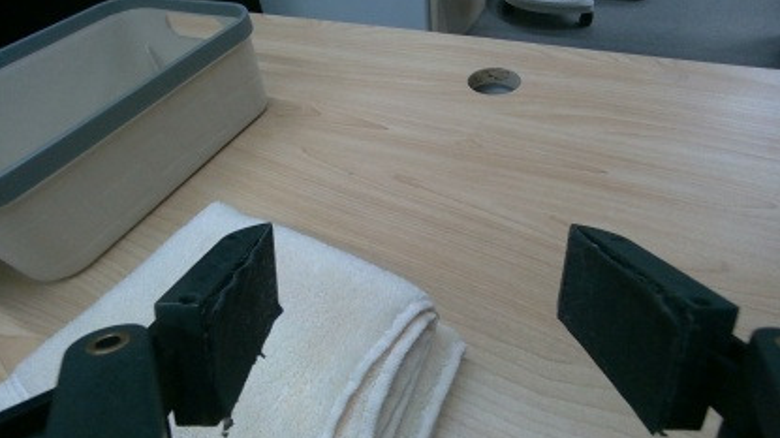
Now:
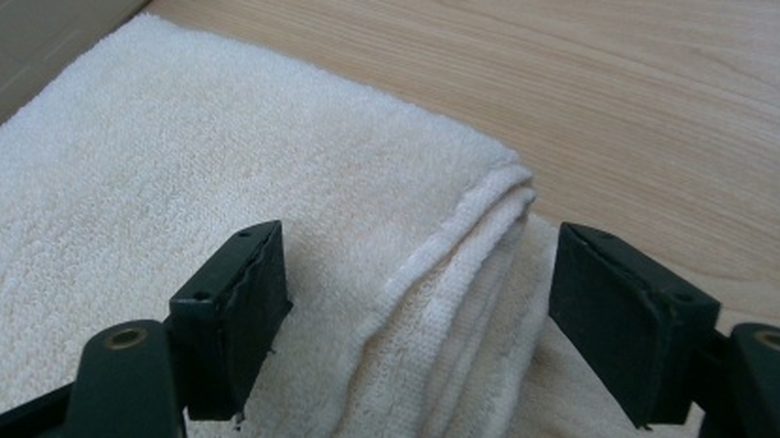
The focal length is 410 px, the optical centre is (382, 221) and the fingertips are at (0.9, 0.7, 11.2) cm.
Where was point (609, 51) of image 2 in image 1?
[502, 216]
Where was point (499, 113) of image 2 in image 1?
[432, 257]
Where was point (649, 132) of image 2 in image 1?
[523, 270]
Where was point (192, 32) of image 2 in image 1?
[246, 216]
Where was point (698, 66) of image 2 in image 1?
[553, 227]
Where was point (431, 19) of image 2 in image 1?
[391, 191]
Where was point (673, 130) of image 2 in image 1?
[537, 269]
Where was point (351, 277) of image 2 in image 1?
[339, 361]
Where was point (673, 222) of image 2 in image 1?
[534, 328]
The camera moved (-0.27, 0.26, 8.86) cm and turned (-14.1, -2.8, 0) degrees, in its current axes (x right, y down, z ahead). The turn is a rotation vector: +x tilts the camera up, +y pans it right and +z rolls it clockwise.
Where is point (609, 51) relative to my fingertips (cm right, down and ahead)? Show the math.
Match in image 1: (502, 216)
Lens distortion: small
With the camera's turn undone = (502, 216) rotated by (14.1, 2.8, 0) degrees = (529, 112)
Shift in x = 529 - 609 = -80 px
Pixels from centre = 529 - 382 = 147 px
Depth = (focal length * move right - pixels from centre * move ahead) / shift = (410 * (-0.27) - 147 * 8.86) / (-80) = (-110.7 - 1302.42) / (-80) = -1413.12 / (-80) = 17.7 cm
Right of the camera ≈ 10.0 cm
Down from the camera ≈ -7.4 cm
Offset = (right, down, depth) - fingertips = (10.0, -7.4, 17.7) - (0.9, 0.7, 11.2) = (9.1, -8.1, 6.5) cm
If I closed now, would that point be between the fingertips? no
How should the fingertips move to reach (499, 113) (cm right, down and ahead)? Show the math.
Match in image 1: (432, 257)
Lens distortion: small
With the camera's turn undone = (432, 257) rotated by (14.1, 2.8, 0) degrees = (453, 155)
Shift in x = 453 - 499 = -46 px
Pixels from centre = 453 - 382 = 71 px
Depth = (focal length * move right - pixels from centre * move ahead) / shift = (410 * (-0.27) - 71 * 8.86) / (-46) = (-110.7 - 629.06) / (-46) = -739.76 / (-46) = 16.1 cm
Right of the camera = (x - centre x) * depth / focal length = (499 - 382) * 16.1 / 410 = 4.6 cm
Down from the camera = (y - centre y) * depth / focal length = (113 - 221) * 16.1 / 410 = -4.2 cm
Offset = (right, down, depth) - fingertips = (4.6, -4.2, 16.1) - (0.9, 0.7, 11.2) = (3.7, -4.9, 4.9) cm
If I closed now, would that point be between the fingertips? no
